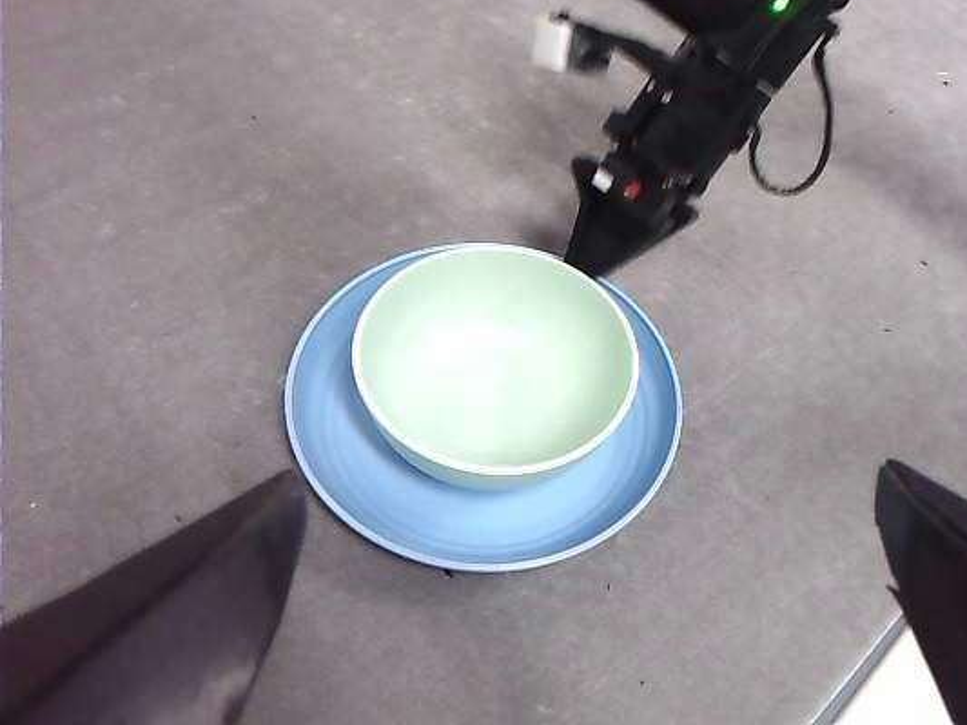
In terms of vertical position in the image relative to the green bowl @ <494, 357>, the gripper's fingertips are further down.
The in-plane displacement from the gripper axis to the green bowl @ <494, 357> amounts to 5.7 centimetres left and 12.7 centimetres down.
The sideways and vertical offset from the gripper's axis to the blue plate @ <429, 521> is 7.9 centimetres left and 16.8 centimetres down.
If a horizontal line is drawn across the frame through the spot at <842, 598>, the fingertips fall above it.
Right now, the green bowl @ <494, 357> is 34.5 centimetres from the gripper tips.
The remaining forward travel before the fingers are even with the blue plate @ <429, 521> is 22.3 centimetres.
